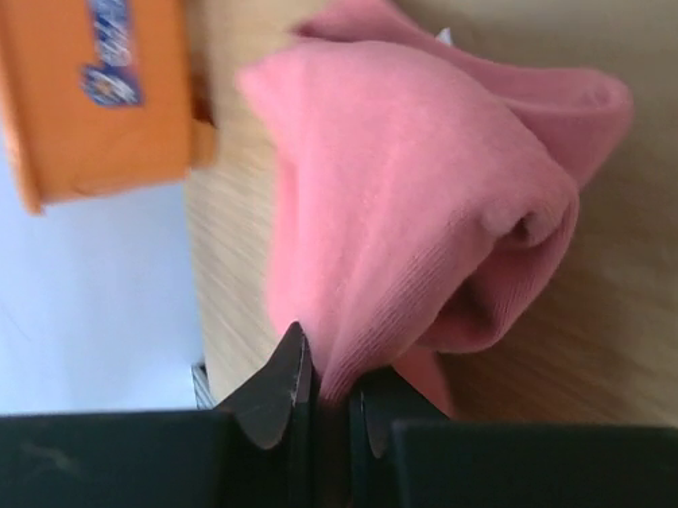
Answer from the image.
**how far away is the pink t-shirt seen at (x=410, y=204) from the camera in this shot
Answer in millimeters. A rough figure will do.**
124 mm

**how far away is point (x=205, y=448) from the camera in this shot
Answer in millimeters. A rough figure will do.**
40 mm

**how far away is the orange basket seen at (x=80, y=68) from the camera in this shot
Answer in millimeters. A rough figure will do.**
421 mm

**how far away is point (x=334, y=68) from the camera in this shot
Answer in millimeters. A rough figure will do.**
191 mm

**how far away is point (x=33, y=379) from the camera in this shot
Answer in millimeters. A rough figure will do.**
720 mm

